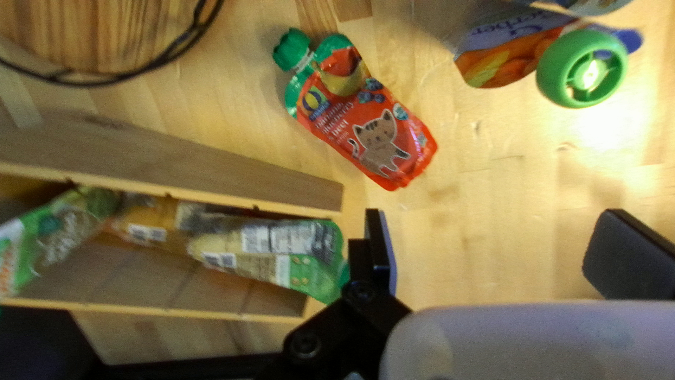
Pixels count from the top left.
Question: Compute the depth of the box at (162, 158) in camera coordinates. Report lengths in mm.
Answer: 300 mm or so.

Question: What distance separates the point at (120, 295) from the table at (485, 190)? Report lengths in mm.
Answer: Estimated: 337 mm.

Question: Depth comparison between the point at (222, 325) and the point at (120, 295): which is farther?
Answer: It would be the point at (222, 325).

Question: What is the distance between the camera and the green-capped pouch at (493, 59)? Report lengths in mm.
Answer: 192 mm.

